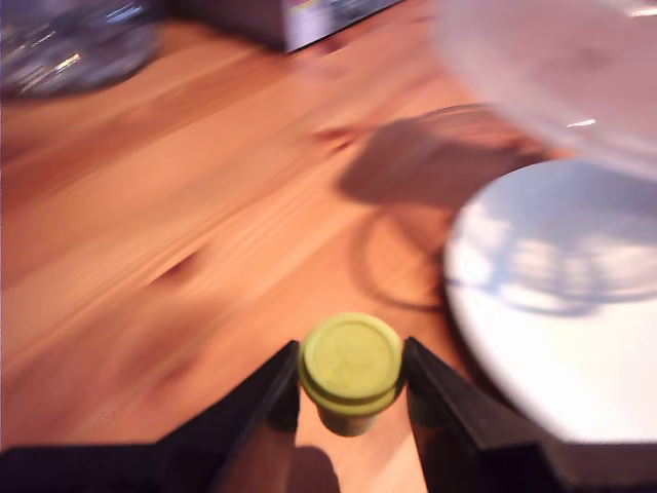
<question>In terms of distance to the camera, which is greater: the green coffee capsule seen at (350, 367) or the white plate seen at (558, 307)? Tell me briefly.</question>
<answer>That would be the white plate.</answer>
